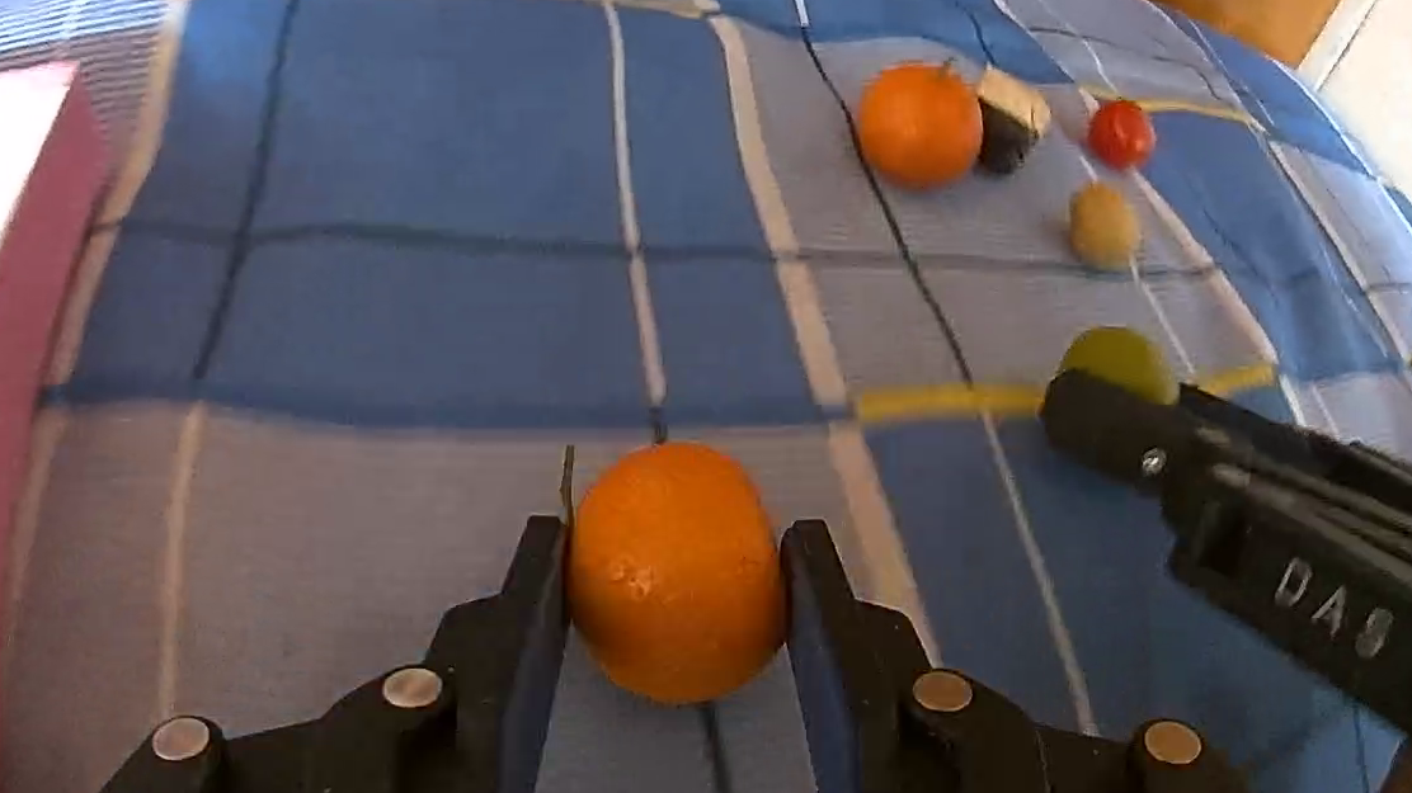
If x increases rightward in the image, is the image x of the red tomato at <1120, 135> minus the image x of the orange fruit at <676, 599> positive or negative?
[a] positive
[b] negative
[a]

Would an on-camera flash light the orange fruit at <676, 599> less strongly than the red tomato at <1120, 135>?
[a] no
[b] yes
[a]

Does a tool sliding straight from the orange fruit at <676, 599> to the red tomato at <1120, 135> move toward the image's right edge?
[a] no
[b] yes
[b]

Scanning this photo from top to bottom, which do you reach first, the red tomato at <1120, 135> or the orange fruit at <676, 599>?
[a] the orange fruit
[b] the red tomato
[b]

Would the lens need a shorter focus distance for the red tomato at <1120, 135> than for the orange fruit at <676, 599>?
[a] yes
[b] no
[b]

